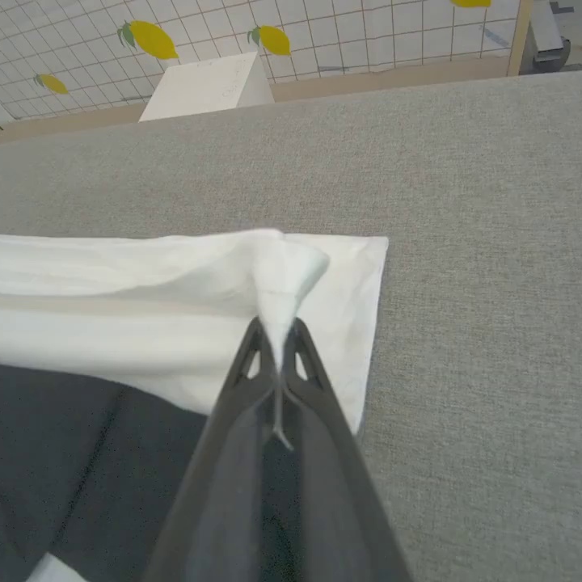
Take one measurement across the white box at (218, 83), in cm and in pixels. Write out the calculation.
Actual size ≈ 24.2 cm
Edges: (153, 93), (265, 77)
Size in pixels = √((265 - 153)² + (93 - 77)²) = 113 px
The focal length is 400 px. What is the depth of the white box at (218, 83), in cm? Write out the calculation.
Distance from the camera = focal length · actual size / size in pixels = 400 · 24.2 / 113 = 85.7 cm
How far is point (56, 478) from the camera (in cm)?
20.3
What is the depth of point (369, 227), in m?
0.228
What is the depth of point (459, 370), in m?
0.175
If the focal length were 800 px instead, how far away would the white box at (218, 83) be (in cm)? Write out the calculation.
Distance from the camera = focal length · actual size / size in pixels = 800 · 24.2 / 113 = 171.3 cm
